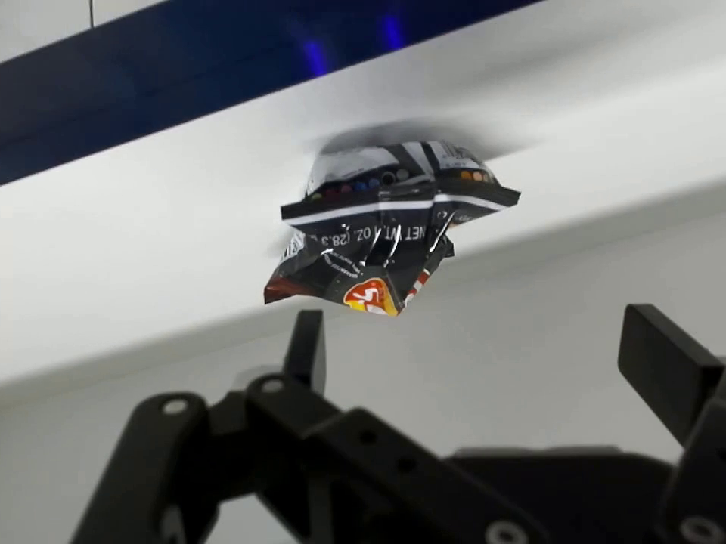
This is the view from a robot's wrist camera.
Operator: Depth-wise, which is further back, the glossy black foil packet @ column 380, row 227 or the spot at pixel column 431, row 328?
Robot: the spot at pixel column 431, row 328
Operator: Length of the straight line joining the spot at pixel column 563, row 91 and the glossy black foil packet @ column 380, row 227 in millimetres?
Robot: 114 mm
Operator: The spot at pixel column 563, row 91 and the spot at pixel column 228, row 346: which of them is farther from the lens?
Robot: the spot at pixel column 228, row 346
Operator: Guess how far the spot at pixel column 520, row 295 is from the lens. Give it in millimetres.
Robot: 491 mm
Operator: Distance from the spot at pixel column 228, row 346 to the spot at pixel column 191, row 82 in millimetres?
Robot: 348 mm
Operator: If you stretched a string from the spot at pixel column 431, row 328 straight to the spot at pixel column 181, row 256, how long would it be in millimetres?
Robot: 242 mm
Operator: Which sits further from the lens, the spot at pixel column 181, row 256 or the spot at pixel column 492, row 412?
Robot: the spot at pixel column 492, row 412
